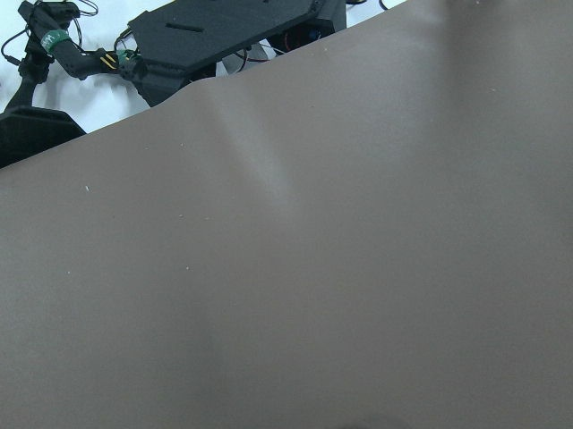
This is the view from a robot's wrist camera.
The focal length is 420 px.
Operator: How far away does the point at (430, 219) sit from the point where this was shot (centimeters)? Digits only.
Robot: 37.9
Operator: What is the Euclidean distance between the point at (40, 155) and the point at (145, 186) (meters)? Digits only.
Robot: 0.147
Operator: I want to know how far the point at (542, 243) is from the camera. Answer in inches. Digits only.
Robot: 14.0
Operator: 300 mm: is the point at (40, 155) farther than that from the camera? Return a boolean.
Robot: true
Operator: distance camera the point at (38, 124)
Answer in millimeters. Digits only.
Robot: 477
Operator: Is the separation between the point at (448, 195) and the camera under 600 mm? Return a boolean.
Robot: true
